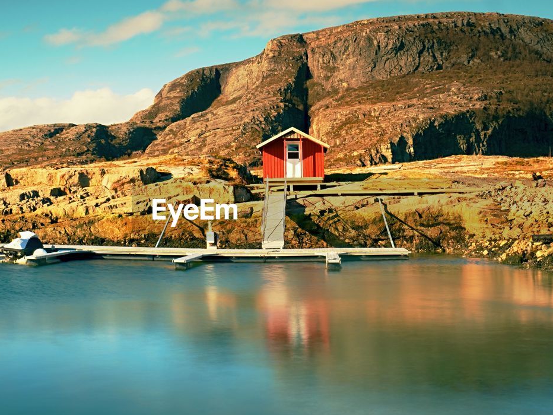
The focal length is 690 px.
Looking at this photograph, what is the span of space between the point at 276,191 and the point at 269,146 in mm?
3867

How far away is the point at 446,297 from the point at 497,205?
14619 millimetres

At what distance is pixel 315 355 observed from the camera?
1682 centimetres

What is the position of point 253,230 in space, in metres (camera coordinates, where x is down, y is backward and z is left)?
(1.32, -39.63, 1.31)

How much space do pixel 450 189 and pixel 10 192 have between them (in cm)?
2764

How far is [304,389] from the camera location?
14.2 metres

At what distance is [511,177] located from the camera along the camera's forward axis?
4684cm

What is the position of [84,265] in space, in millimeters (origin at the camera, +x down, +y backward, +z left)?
(2907, -34288, 9589)

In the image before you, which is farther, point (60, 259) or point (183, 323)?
point (60, 259)

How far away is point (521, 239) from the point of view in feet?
111

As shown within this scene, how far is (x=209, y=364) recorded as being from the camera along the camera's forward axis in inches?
634

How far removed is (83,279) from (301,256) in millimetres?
10751

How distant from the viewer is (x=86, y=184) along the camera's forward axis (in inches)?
1788

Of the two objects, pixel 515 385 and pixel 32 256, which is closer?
pixel 515 385

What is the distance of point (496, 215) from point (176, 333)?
23.0 m

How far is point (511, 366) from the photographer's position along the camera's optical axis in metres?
15.8

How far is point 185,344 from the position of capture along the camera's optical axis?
59.0 feet

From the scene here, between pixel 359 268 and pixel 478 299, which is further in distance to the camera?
pixel 359 268

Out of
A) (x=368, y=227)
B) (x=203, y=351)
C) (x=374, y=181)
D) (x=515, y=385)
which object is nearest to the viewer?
(x=515, y=385)

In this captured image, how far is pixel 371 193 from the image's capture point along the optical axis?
4041 centimetres

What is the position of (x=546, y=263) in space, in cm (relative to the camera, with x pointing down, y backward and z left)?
(240, -3010, -1147)

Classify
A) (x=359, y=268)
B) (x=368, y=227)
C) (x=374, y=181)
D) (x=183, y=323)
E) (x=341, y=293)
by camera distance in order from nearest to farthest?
(x=183, y=323), (x=341, y=293), (x=359, y=268), (x=368, y=227), (x=374, y=181)

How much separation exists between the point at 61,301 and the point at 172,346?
898 centimetres
